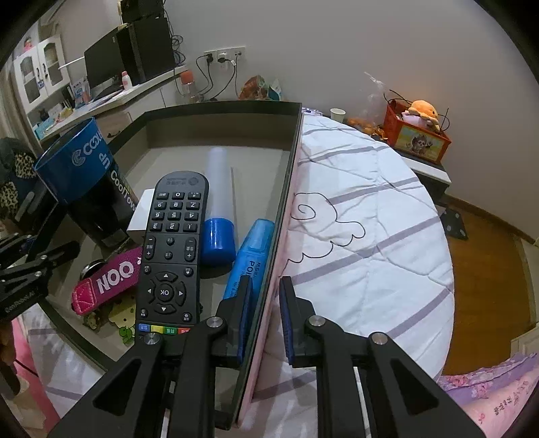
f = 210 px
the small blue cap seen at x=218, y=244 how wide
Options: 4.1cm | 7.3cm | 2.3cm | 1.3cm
2.3cm

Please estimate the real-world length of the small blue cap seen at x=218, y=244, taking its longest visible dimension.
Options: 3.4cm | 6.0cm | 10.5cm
3.4cm

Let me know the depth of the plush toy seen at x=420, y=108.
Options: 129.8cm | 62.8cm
62.8cm

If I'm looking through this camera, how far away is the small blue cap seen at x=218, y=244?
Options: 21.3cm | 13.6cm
13.6cm

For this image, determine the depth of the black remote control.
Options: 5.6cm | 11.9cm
11.9cm

